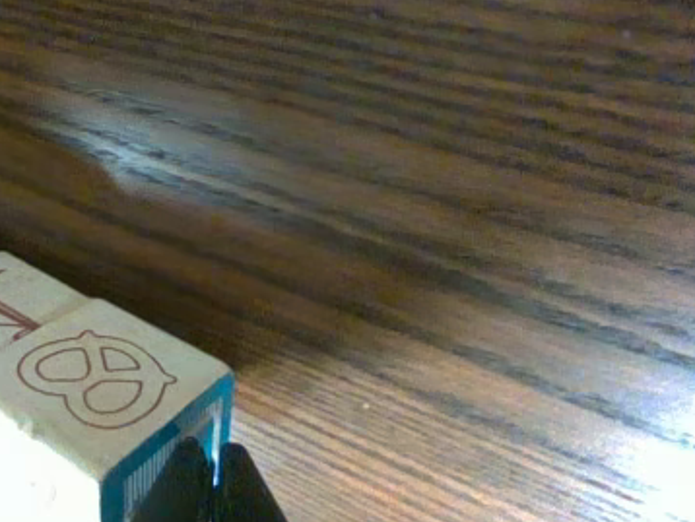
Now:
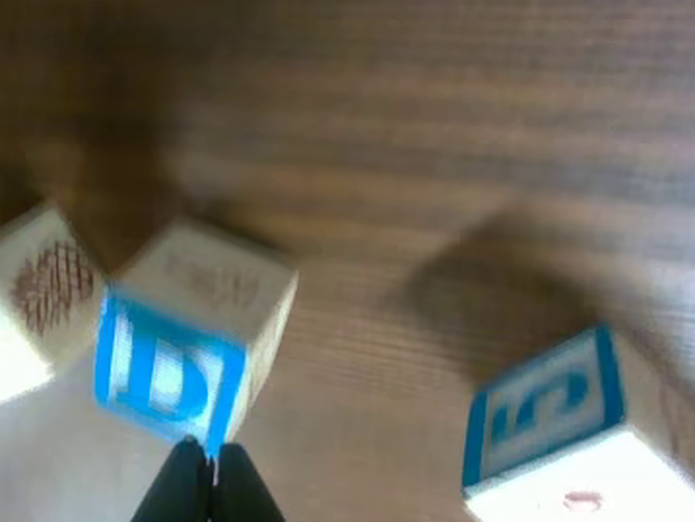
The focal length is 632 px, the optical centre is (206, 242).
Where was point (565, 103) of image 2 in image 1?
[501, 190]
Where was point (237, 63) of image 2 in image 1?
[134, 60]
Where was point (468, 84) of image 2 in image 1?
[386, 140]
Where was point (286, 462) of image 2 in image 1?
hidden
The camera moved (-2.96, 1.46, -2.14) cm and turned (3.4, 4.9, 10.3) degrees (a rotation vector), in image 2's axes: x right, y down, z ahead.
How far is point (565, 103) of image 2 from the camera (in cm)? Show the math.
Match in image 1: (501, 190)
Lens distortion: small
Without the rotation = (501, 190) rotated by (-3.4, -4.9, -10.3) degrees = (426, 183)
Disparity in x = 426 - 565 = -139 px
Pixels from centre = 426 - 206 = 220 px
Depth = (focal length * move right - pixels from centre * move ahead) / disparity = (632 * (-2.96) - 220 * (-2.14)) / (-139) = (-1870.72 - (-470.8)) / (-139) = -1399.92 / (-139) = 10.1 cm
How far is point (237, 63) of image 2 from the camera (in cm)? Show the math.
Match in image 1: (134, 60)
Lens distortion: small
Without the rotation = (134, 60) rotated by (-3.4, -4.9, -10.3) degrees = (52, 118)
Disparity in x = 52 - 237 = -185 px
Pixels from centre = 52 - 206 = -154 px
Depth = (focal length * move right - pixels from centre * move ahead) / disparity = (632 * (-2.96) - (-154) * (-2.14)) / (-185) = (-1870.72 - 329.56) / (-185) = -2200.28 / (-185) = 11.9 cm
